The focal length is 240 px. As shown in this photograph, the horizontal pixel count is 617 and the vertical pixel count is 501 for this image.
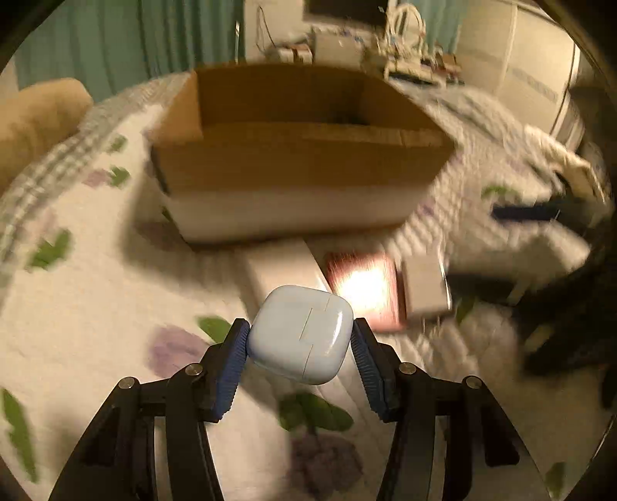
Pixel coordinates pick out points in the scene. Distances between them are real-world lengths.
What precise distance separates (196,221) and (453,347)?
20.4cm

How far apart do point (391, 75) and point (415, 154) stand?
240.0 cm

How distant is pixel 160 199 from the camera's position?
204 millimetres

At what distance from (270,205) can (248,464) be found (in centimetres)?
15.5

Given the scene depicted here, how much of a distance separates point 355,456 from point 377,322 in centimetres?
10.2

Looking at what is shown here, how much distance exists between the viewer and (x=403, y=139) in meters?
0.126

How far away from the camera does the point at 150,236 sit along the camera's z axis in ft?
0.544

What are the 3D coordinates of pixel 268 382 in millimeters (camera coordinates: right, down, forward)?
(-19, 71, 129)

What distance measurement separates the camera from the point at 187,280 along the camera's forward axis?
6.48 inches

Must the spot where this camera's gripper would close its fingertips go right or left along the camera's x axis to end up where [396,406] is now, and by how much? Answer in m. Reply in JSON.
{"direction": "right", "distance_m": 0.031}

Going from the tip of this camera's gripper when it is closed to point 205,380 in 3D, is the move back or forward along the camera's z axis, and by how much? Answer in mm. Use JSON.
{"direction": "back", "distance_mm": 60}

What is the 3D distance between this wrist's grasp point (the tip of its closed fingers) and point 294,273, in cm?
4.8

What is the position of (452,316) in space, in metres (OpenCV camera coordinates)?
(0.123, 0.043, 0.159)

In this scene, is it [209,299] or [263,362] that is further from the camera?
[209,299]

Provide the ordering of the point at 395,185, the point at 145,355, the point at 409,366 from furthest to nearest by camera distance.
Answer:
1. the point at 395,185
2. the point at 145,355
3. the point at 409,366

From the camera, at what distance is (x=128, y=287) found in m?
0.126

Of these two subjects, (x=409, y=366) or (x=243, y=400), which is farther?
(x=243, y=400)

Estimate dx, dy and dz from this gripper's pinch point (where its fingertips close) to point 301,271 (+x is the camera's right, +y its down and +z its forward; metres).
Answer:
(0.002, -0.029, 0.041)

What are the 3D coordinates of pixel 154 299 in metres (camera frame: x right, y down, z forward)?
(-0.096, 0.024, 0.136)

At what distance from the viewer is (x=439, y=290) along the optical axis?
17.0 cm

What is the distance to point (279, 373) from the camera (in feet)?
0.333

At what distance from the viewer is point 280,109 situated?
0.259 meters

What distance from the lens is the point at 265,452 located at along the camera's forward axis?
9.4 centimetres

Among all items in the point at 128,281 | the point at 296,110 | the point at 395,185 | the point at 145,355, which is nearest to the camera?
the point at 145,355

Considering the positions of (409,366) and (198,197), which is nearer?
(409,366)

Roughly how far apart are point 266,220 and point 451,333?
0.163 m

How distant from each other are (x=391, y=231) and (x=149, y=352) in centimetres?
23.2
